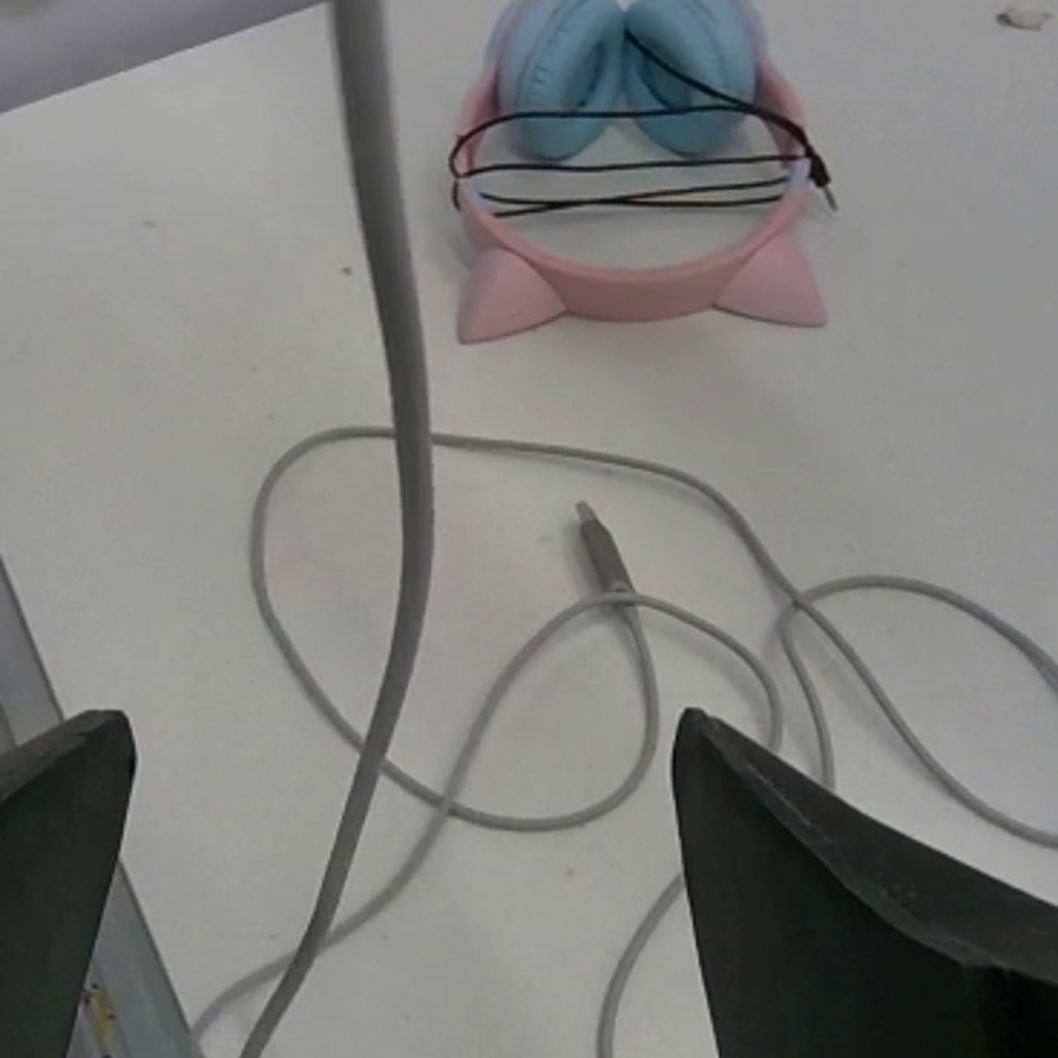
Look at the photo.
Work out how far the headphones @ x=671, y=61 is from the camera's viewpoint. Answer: Approximately 56.3 centimetres.
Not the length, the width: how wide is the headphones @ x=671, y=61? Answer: Approximately 17.7 centimetres.
